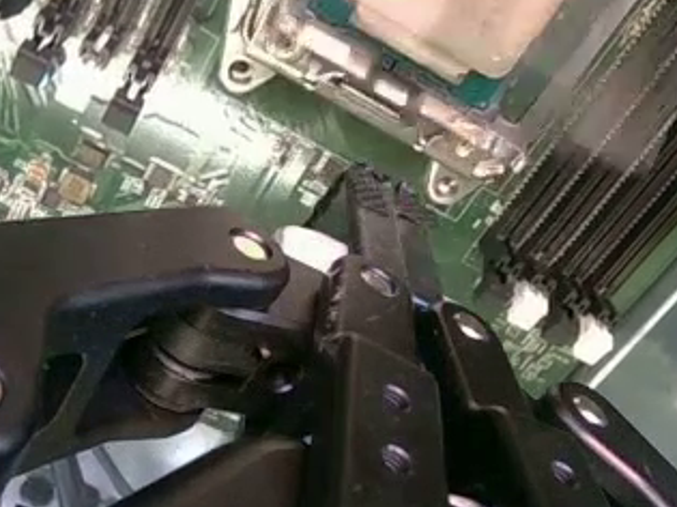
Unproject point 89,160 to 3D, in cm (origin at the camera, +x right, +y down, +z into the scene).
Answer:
(-5.8, -2.2, 19.9)

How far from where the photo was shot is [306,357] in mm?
114

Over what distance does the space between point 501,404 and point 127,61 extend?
118mm

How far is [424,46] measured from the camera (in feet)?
0.598

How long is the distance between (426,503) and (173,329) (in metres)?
0.041

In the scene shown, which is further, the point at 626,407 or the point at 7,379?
the point at 626,407

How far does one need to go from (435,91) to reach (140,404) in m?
0.110

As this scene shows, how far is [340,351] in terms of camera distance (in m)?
0.098

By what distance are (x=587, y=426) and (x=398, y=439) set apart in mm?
41

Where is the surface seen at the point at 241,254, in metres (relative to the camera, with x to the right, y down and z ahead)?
(-0.013, 0.000, 0.110)

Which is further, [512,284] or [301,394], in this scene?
[512,284]

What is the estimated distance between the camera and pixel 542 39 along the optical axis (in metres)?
0.186

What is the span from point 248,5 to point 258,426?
0.102 m

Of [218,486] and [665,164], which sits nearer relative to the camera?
[218,486]

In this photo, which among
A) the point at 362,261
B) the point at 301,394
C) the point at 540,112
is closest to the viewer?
the point at 301,394

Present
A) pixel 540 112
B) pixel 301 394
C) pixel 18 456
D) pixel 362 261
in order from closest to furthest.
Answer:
pixel 18 456, pixel 301 394, pixel 362 261, pixel 540 112

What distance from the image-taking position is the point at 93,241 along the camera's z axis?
9.6cm

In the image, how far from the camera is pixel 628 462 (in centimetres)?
11.1

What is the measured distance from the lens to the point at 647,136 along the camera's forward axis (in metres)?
0.200

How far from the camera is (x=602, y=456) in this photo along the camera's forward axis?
0.111m

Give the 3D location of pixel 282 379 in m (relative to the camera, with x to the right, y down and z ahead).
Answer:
(-0.008, 0.017, 0.115)

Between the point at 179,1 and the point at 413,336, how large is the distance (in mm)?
102

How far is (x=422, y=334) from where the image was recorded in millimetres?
127
